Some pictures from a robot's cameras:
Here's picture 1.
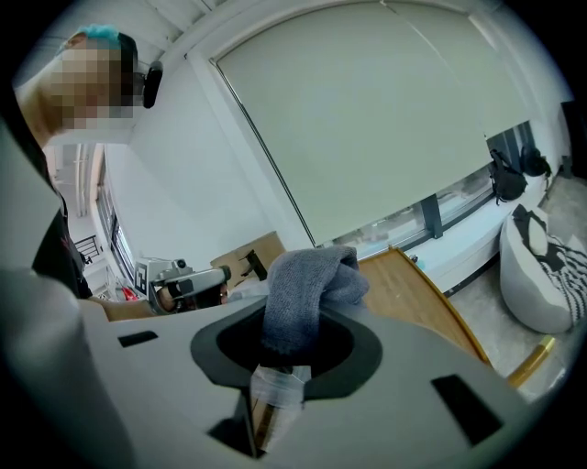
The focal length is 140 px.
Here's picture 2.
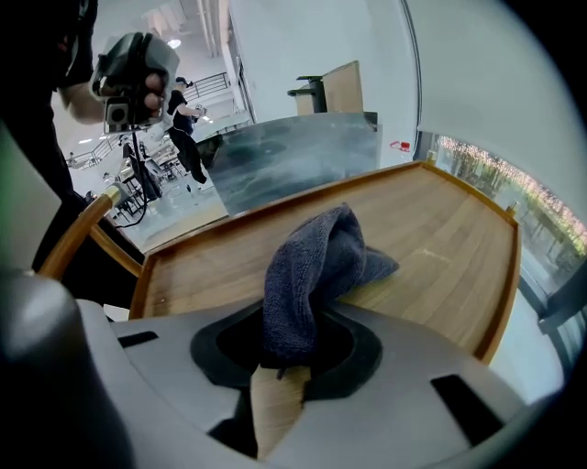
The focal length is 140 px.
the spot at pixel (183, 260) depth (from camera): 17.7 cm
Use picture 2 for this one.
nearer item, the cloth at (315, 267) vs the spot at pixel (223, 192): the cloth at (315, 267)
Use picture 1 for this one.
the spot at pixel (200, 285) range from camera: 16.9 cm
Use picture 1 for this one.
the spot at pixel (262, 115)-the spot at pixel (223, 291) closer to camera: the spot at pixel (223, 291)
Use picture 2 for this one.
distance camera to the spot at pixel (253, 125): 24.7 cm
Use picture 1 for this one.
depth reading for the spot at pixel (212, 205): 81.2 cm
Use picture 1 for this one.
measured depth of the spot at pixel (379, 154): 69.3 cm
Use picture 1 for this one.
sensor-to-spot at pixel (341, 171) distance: 77.7 cm
